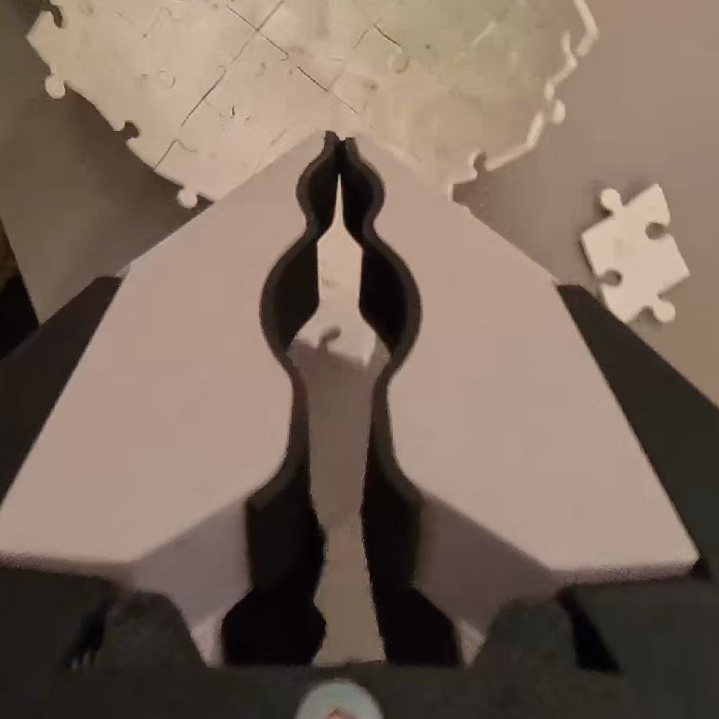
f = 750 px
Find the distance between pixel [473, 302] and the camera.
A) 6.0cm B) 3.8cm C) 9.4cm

C) 9.4cm

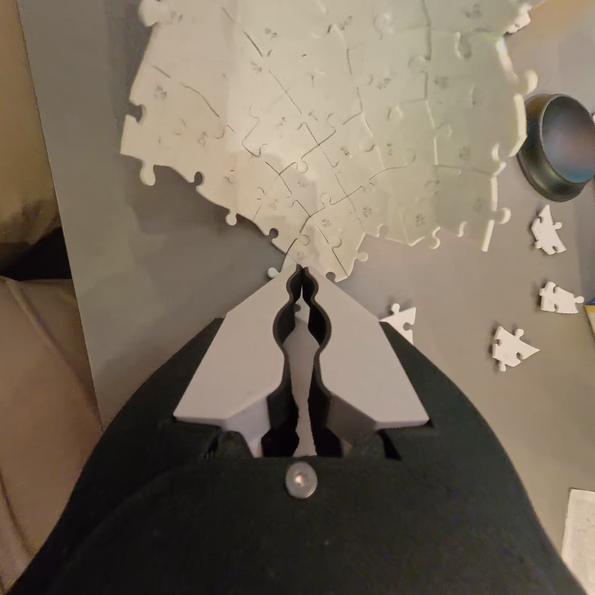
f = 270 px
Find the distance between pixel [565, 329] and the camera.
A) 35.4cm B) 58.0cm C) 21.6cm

C) 21.6cm

